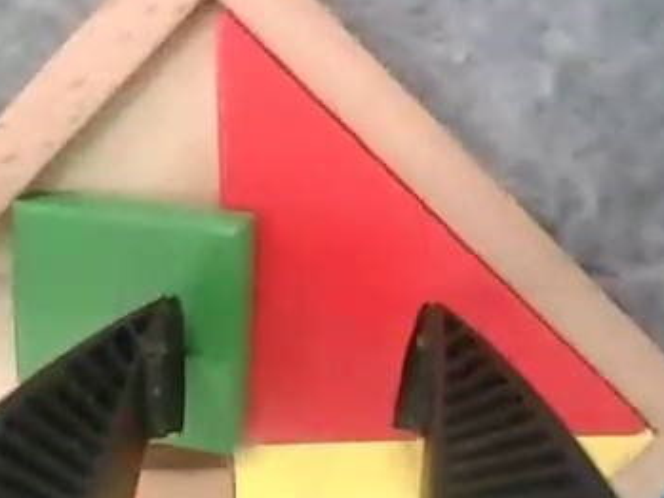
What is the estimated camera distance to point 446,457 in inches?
3.93

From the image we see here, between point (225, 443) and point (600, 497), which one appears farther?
point (225, 443)

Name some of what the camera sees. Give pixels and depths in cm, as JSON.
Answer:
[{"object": "green square", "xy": [111, 280], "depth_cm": 12.8}, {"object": "square wooden tray", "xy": [92, 52], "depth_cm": 12.1}, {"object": "red triangle", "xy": [368, 272], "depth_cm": 13.6}]

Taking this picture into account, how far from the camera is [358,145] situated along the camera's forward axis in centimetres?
13.0

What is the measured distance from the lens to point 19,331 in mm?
132

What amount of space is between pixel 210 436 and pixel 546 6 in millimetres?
84

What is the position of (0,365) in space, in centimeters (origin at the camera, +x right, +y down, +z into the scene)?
(-5.4, 1.9, 13.9)

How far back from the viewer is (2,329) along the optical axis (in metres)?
0.137

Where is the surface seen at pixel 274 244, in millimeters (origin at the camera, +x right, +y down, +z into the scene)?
(-9, -1, 133)

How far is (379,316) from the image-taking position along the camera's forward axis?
0.138 m

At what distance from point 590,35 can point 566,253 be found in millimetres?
34

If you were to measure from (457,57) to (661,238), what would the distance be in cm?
4.6

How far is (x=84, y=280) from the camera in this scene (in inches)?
5.07

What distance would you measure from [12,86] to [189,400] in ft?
0.182

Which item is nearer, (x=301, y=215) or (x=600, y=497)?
(x=600, y=497)

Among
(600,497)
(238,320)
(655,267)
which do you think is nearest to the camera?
(600,497)

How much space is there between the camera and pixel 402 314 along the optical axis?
0.138 m

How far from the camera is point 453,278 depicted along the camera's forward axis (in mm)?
138
